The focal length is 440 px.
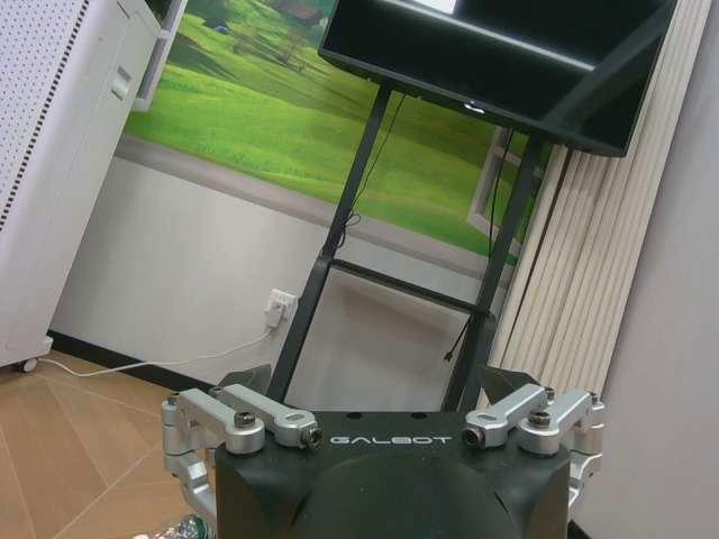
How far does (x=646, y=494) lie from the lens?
1.115 m

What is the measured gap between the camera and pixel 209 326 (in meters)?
1.471

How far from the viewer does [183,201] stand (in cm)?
147.4

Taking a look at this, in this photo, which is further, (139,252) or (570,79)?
(139,252)

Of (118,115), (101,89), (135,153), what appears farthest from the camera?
(135,153)

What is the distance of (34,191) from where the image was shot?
38.10 inches

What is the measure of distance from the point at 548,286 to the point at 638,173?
0.471 metres

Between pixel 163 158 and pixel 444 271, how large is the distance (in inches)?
40.29

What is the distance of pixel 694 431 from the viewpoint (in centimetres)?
104.4

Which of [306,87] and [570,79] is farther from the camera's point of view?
[306,87]

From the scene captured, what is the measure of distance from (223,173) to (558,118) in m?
1.065

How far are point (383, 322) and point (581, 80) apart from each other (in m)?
0.948

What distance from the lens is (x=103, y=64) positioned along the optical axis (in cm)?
104.6

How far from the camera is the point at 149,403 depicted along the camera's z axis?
4.244 ft

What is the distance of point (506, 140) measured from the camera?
1510mm

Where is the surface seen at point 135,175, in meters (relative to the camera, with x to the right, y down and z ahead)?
(-0.737, -0.331, 1.469)

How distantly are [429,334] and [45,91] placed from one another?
48.56 inches

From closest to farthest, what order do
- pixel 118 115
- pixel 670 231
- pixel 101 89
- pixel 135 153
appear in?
pixel 101 89
pixel 118 115
pixel 670 231
pixel 135 153

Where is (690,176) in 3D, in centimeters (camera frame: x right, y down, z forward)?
(103.1, -29.7, 133.0)

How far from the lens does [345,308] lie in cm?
148.1

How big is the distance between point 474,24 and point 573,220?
665 mm

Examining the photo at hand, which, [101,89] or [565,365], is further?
[565,365]

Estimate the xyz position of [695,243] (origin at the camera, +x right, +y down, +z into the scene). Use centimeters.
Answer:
(96.7, -8.7, 122.7)
